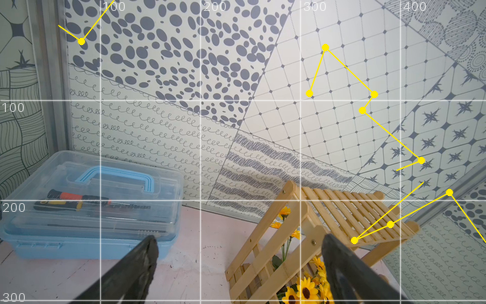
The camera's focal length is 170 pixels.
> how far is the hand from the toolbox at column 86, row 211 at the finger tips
35.8 cm.
